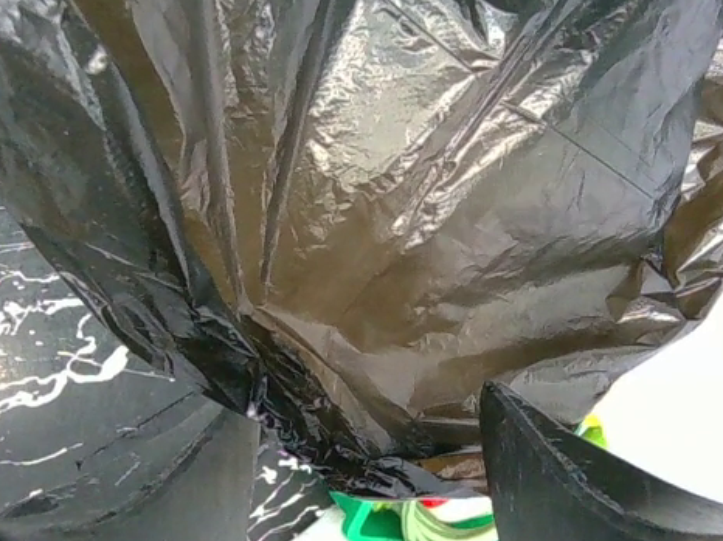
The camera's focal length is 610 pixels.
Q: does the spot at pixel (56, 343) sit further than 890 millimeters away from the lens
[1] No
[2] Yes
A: [1] No
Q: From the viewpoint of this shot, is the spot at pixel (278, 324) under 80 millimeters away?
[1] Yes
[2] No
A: [2] No
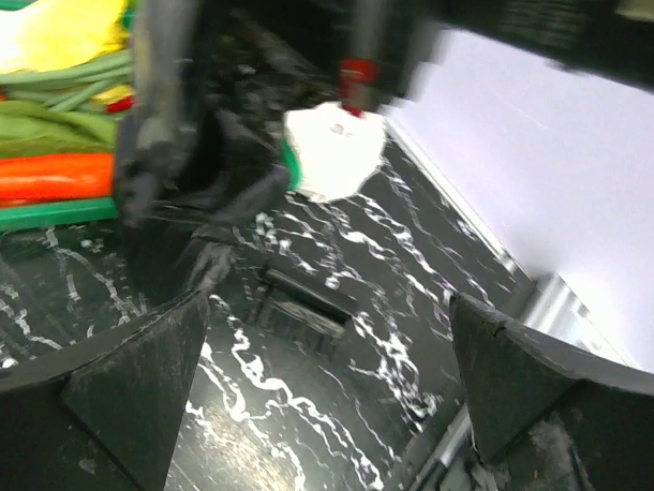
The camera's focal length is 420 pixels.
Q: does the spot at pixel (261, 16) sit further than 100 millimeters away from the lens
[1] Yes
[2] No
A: [1] Yes
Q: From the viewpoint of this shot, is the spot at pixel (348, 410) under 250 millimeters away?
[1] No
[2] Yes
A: [1] No
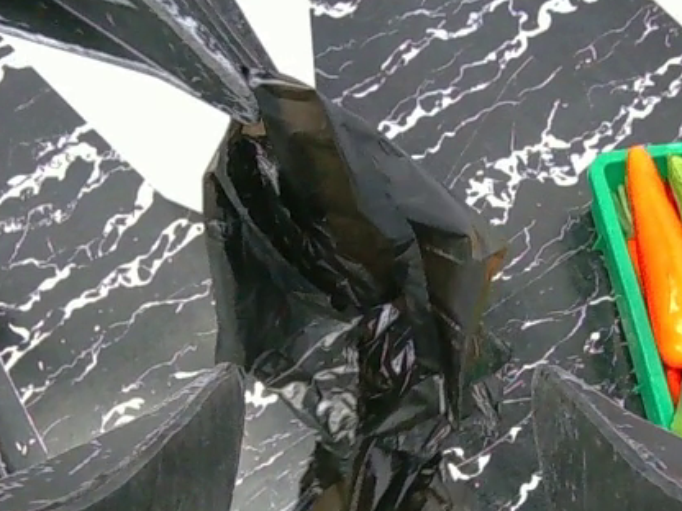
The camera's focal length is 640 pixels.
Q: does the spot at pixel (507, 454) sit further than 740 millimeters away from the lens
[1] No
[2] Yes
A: [1] No
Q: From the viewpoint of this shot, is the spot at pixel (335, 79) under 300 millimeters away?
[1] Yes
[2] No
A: [2] No
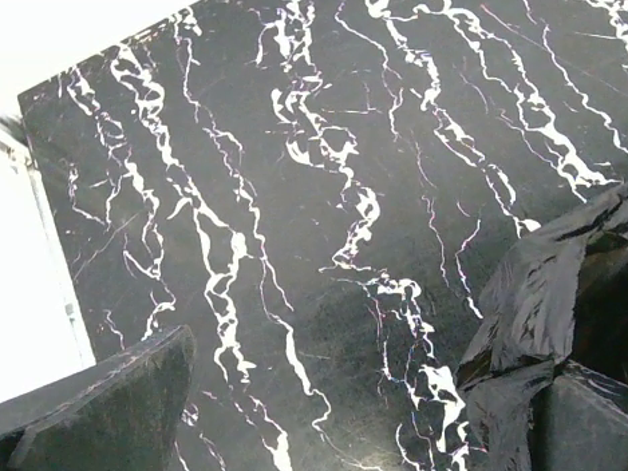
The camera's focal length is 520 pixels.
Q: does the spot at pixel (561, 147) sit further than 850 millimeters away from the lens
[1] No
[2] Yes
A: [1] No
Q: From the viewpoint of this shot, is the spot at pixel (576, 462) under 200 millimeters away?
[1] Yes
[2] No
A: [1] Yes
